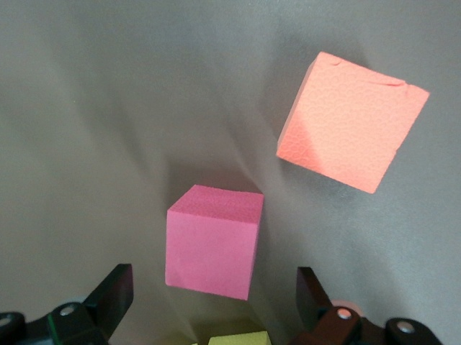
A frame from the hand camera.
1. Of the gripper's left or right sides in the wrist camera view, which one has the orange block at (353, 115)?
right
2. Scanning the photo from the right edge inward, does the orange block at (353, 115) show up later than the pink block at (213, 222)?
no
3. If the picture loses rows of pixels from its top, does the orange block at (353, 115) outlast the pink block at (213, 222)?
no
